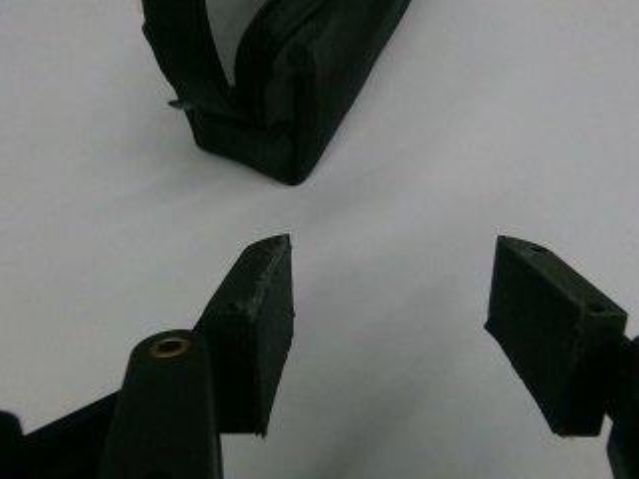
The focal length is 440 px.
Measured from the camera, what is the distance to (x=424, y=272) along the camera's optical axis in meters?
0.166

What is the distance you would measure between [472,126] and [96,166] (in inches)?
6.96

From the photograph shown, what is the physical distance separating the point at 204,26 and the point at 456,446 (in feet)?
0.489

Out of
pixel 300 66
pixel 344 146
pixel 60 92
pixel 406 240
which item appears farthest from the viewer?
pixel 60 92

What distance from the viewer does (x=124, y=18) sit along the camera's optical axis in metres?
0.268

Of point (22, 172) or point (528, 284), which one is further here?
point (22, 172)

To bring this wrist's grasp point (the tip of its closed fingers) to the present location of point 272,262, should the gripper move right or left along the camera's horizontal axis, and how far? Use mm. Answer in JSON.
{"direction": "left", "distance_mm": 29}

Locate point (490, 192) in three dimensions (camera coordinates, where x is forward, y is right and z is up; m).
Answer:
(0.183, 0.074, 0.020)

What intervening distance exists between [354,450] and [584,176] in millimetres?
150

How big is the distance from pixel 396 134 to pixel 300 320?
0.331 feet

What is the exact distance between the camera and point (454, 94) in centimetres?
21.6

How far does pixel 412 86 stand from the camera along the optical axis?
0.222 meters

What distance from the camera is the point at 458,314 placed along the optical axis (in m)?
0.156

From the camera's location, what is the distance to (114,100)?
0.757 feet

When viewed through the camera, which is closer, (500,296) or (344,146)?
(500,296)

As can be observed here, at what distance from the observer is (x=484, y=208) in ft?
0.587

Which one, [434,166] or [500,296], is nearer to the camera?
[500,296]

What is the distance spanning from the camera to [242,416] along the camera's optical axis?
0.073 metres

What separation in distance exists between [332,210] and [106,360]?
0.101m

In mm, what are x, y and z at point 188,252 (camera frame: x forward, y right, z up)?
(180, -52, -5)

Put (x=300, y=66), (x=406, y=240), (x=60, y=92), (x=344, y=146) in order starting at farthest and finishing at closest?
(x=60, y=92), (x=344, y=146), (x=406, y=240), (x=300, y=66)

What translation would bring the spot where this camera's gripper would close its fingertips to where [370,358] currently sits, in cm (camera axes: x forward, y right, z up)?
(3.9, -0.1, -3.4)

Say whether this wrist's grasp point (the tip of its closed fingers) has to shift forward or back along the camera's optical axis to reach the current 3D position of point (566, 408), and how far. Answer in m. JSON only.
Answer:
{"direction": "back", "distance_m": 0.041}

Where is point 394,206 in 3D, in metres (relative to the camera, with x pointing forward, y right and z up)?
(0.183, 0.032, 0.014)

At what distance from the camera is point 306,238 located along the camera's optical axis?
0.586ft

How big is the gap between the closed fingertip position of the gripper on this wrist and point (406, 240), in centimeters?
6.4
